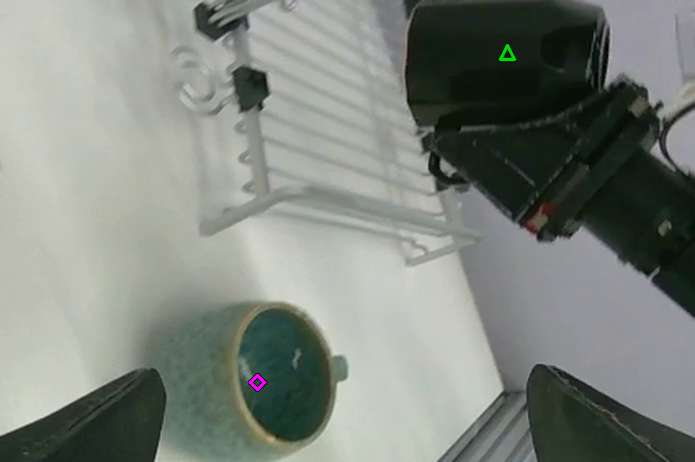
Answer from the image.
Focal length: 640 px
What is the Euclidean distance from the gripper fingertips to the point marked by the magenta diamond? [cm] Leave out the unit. 30.0
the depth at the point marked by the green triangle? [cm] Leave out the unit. 36.2
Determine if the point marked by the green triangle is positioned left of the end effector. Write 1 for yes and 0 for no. 0
